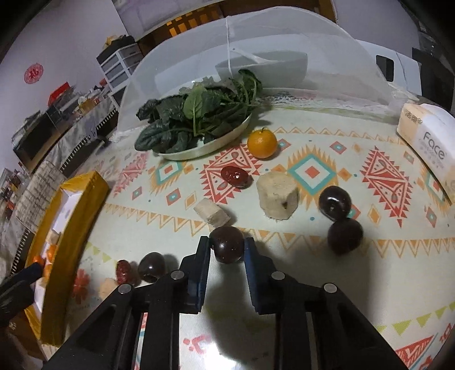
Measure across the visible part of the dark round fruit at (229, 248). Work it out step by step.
Physical size ≈ 2.7 cm
Edges: (222, 226), (234, 262)
Size in the image = √((234 − 222)² + (262 − 226)²) = 38 px
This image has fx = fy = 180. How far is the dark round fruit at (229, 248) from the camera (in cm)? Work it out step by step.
Depth = focal length × physical size ÷ size in the image = 180 × 2.7 ÷ 38 = 12.8 cm
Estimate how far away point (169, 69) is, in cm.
35.2
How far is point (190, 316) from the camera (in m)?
0.112
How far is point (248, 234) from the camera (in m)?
0.143
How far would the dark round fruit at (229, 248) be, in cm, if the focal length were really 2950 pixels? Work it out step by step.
Depth = focal length × physical size ÷ size in the image = 2950 × 2.7 ÷ 38 = 209.6 cm
